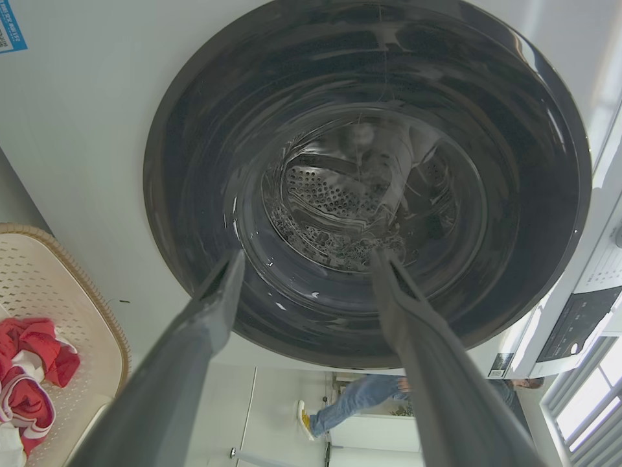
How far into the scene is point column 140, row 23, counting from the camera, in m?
0.313 m
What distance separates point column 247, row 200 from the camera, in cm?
41.2 cm
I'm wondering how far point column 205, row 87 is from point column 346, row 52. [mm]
139 mm
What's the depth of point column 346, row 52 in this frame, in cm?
28.6 cm
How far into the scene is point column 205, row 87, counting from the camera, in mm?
313 mm
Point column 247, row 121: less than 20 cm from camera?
no
